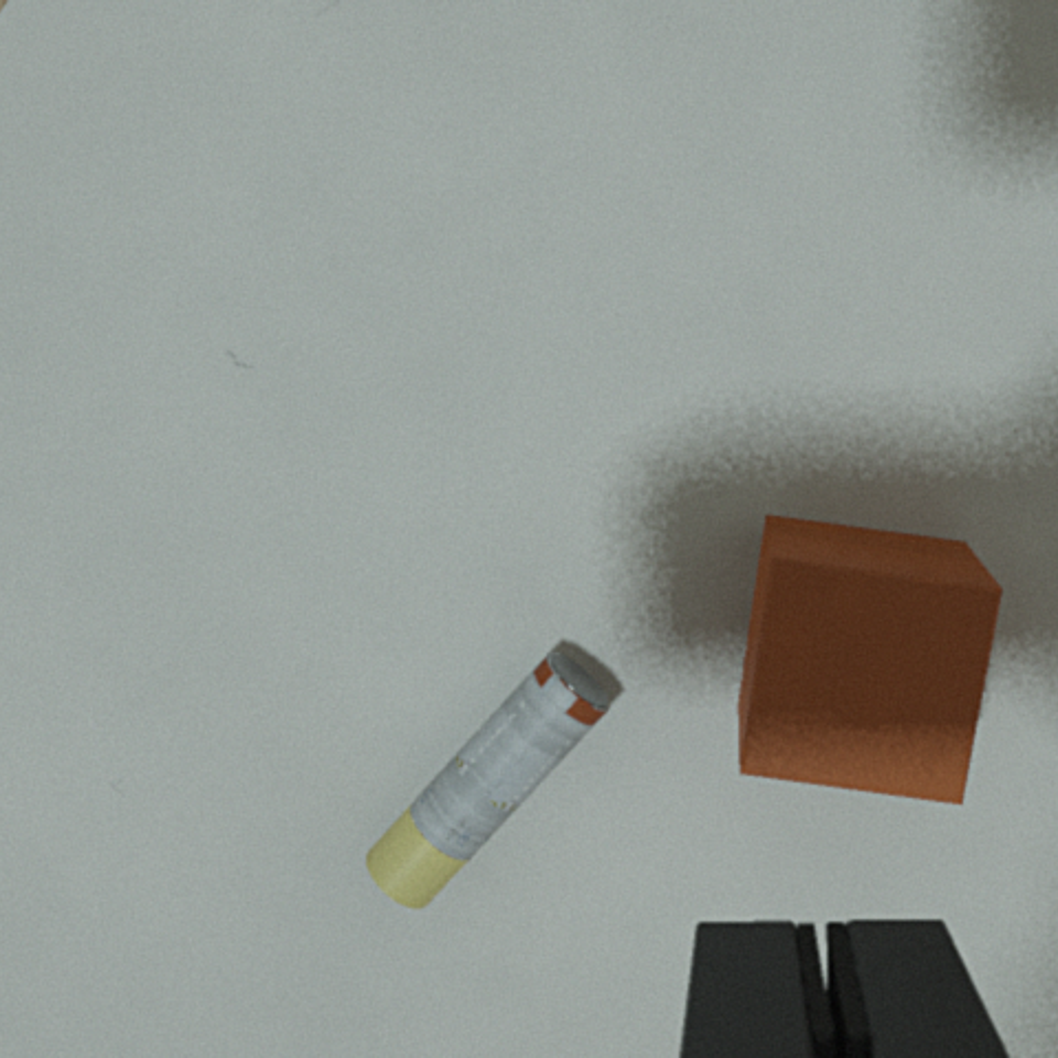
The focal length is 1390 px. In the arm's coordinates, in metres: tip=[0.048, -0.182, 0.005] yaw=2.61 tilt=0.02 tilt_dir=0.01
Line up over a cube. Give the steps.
Cube: pixel (865, 660)
Going straight down, the gripper lands at: (787, 724)
Error right in the image ≈ 0.012 m
Error up in the image ≈ 0.009 m
Image right, in the arm's axes = (cos(yaw), sin(yaw)) = (cos(2.61), sin(2.61)) = (-0.862, 0.507)
Image up, in the arm's axes = (-sin(yaw), cos(yaw)) = (-0.507, -0.862)
Move = error right × image right + error up × image up = 0.012 × (-0.862, 0.507) + 0.009 × (-0.507, -0.862) = (-0.015, -0.002) m
Target = tip + move = (0.048, -0.182) + (-0.015, -0.002) = (0.033, -0.184) m
Distance to move = √((-0.015)² + (-0.002)²) = 0.015 m
Lined up to begin with (within 0.02 m)? 0.015 < 0.02, so yes
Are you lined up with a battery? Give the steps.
Battery: pixel (486, 781)
Going straight down, the gripper lands at: (787, 724)
Error right in the image ≈ -0.050 m
Error up in the image ≈ -0.017 m
Image right, in the arm's axes = (cos(yaw), sin(yaw)) = (cos(2.61), sin(2.61)) = (-0.862, 0.507)
Image up, in the arm's axes = (-sin(yaw), cos(yaw)) = (-0.507, -0.862)
Move = error right × image right + error up × image up = -0.050 × (-0.862, 0.507) + (-0.017) × (-0.507, -0.862) = (0.052, -0.011) m
Target = tip + move = (0.048, -0.182) + (0.052, -0.011) = (0.100, -0.193) m
Distance to move = √(0.052² + (-0.011)²) = 0.053 m
Lined up (within 0.02 m)? 0.053 ≥ 0.02, so no
